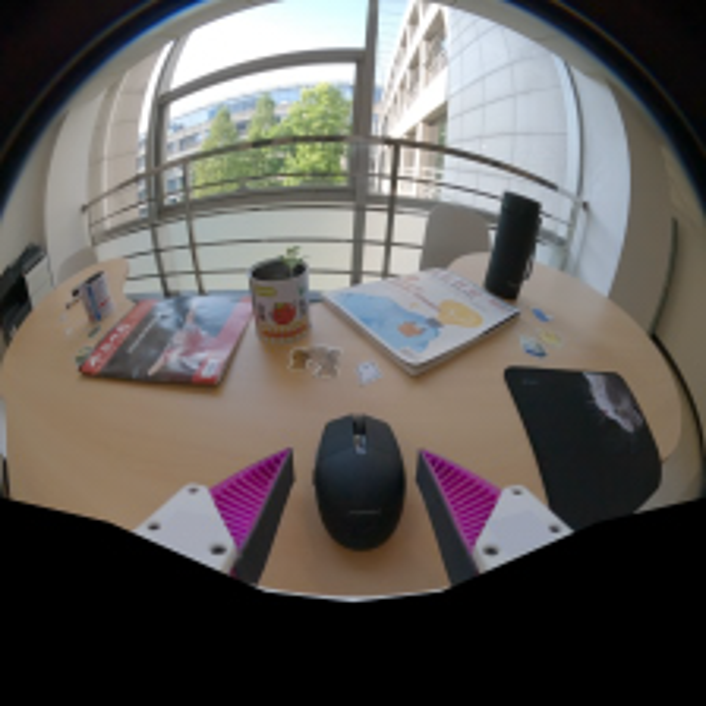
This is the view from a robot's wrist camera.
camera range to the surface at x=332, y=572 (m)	0.140
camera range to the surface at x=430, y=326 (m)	0.358
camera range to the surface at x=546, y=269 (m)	0.711
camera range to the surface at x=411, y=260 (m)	1.619
